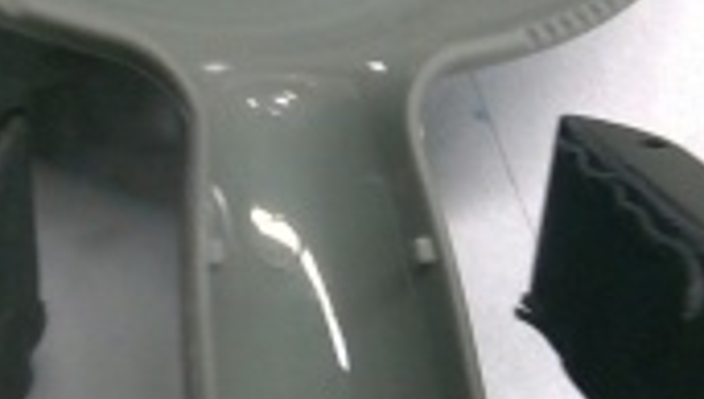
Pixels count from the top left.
Input: which one closer to camera, the spot at (648,215) or the spot at (450,220)?
Output: The spot at (648,215) is nearer the lens.
Input: Roughly how far is the spot at (125,133) from the spot at (450,220) in the actual scene?
Output: approx 2.0 inches
Input: between the spot at (483,191) and the spot at (51,92) which is further from camera
Output: the spot at (483,191)
Input: what depth is the spot at (125,133) at
Output: Close to 4.9 inches.
Input: Let me know the depth of the spot at (92,228).
Output: I'd say 4.6 inches.
